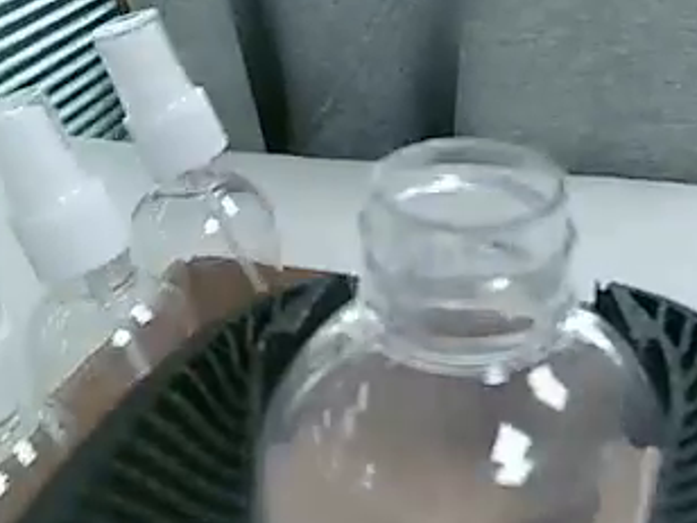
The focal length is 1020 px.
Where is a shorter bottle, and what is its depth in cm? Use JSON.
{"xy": [200, 213], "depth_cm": 27.6}
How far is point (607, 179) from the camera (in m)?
0.505
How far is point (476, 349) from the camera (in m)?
0.108
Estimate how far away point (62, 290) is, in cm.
22.9
